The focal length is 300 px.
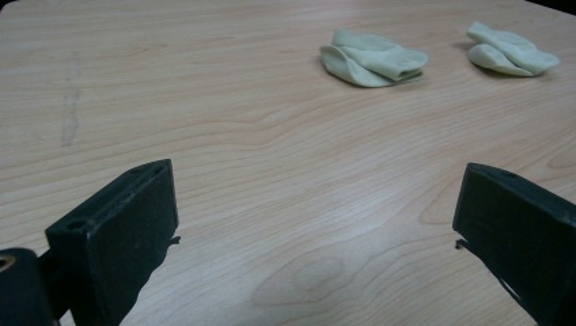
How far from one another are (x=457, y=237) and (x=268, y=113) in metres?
0.147

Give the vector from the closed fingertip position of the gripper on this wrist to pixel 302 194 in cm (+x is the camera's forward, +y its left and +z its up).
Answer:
(5.5, 0.2, -1.2)

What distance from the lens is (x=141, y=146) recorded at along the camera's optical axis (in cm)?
19.0

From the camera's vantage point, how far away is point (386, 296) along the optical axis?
0.420 ft

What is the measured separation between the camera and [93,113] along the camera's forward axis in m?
0.211

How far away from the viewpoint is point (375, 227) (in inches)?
6.08

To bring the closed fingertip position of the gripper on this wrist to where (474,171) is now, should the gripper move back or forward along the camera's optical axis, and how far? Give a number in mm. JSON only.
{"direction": "back", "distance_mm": 28}

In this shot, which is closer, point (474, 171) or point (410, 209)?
point (474, 171)

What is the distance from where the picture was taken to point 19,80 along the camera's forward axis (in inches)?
9.33

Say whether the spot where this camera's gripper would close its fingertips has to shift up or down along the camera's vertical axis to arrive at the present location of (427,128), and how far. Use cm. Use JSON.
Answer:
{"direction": "up", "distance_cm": 3.3}

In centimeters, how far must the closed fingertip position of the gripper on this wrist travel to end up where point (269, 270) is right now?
5.1

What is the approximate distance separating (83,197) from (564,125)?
0.348 meters

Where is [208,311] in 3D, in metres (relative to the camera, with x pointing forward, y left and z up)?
(0.120, 0.032, -0.061)

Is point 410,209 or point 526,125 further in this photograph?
point 526,125

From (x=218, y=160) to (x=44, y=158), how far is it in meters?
0.105

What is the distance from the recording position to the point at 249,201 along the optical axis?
0.532 feet

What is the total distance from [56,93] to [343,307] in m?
0.256

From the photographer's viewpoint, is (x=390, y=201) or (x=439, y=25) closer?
(x=390, y=201)

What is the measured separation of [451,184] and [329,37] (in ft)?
0.792

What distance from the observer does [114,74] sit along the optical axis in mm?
255

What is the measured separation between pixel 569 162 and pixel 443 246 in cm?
13.7

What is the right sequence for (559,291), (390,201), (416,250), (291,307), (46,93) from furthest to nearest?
1. (46,93)
2. (390,201)
3. (416,250)
4. (291,307)
5. (559,291)

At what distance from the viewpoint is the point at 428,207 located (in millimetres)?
166

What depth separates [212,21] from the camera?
0.369 m

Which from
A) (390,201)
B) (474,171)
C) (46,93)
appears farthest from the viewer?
(46,93)

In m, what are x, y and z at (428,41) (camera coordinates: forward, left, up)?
(0.357, -0.174, 0.148)

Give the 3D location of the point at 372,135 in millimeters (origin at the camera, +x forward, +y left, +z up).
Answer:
(212, -62, 20)
